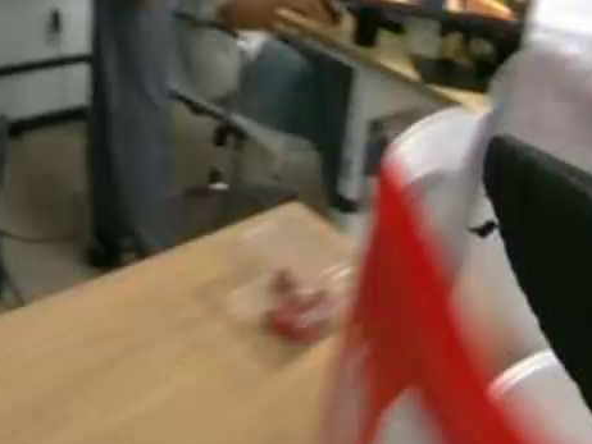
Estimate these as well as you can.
quick q: the spot at pixel 400,46 under 3 ft from the cam? Format: JSON
Answer: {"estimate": false}
Checking: how far is the spot at pixel 32,182 from my camera right now in feet? Format: JSON
Answer: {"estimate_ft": 8.4}
What's the z-distance of the spot at pixel 218,33 from the camera in feet? Format: JSON
Answer: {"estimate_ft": 6.7}
